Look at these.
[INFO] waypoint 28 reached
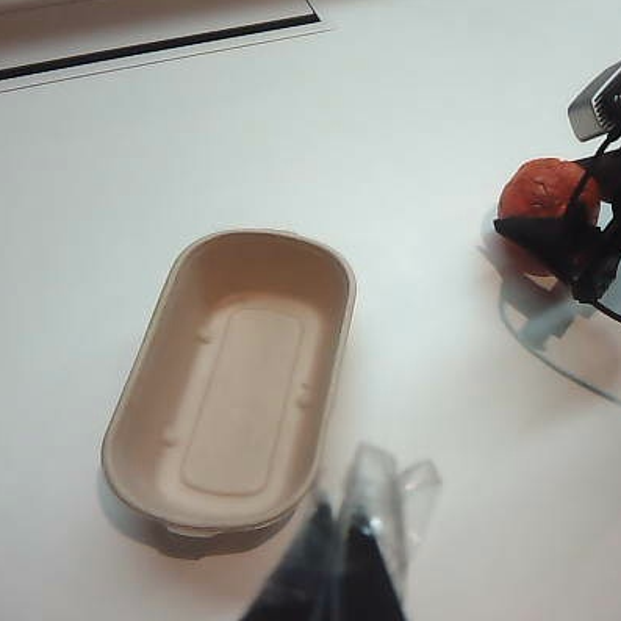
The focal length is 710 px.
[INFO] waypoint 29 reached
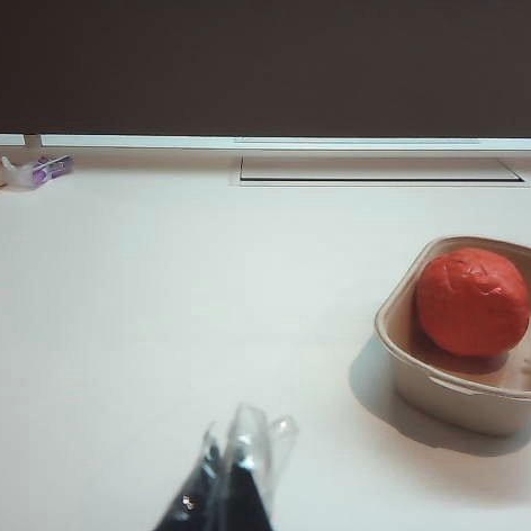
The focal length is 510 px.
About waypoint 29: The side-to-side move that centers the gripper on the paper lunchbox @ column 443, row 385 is 99 millimetres to the right.
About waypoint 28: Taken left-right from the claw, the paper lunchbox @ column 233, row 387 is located 102 millimetres to the left.
